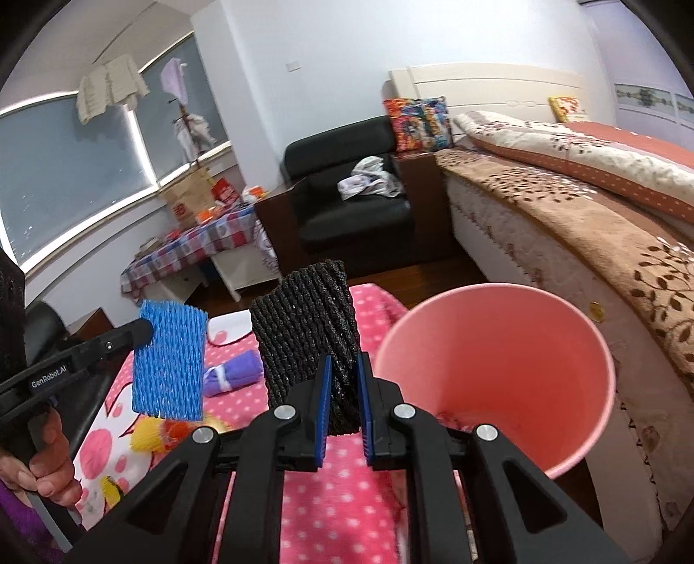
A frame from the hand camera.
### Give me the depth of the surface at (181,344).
17.2 cm

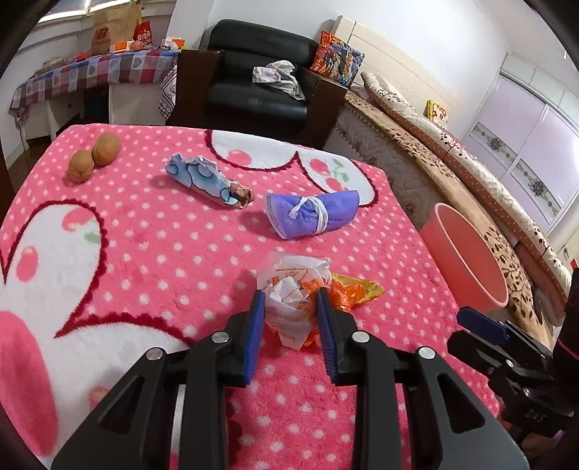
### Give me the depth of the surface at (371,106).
108.5 cm

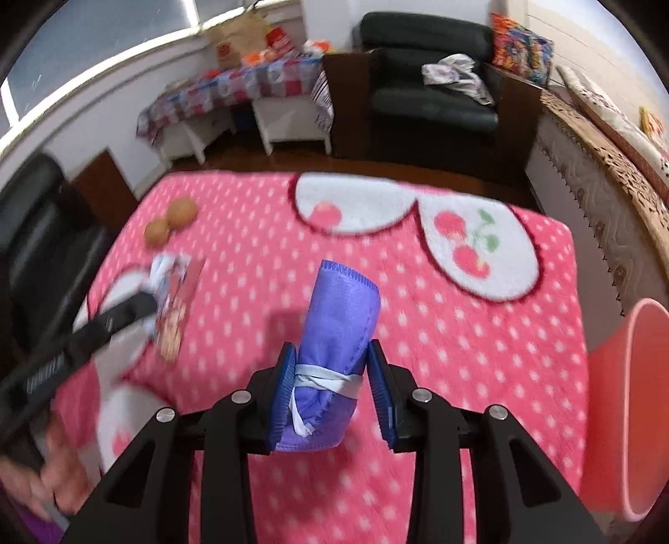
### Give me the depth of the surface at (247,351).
16.7 cm

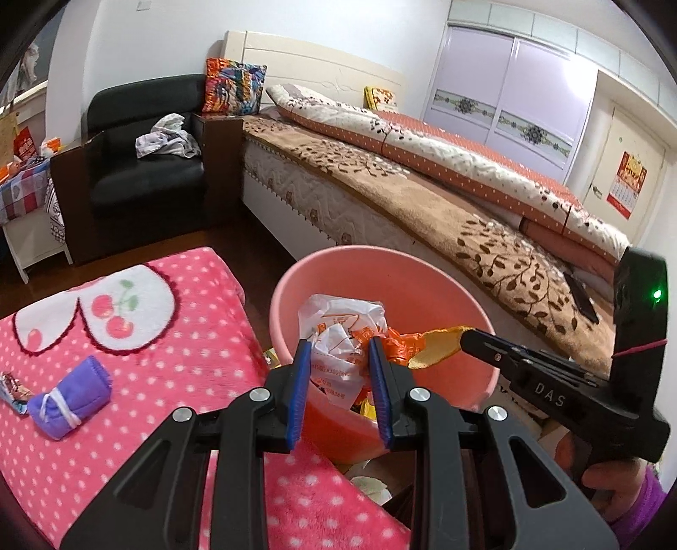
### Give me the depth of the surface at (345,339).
12.4 cm

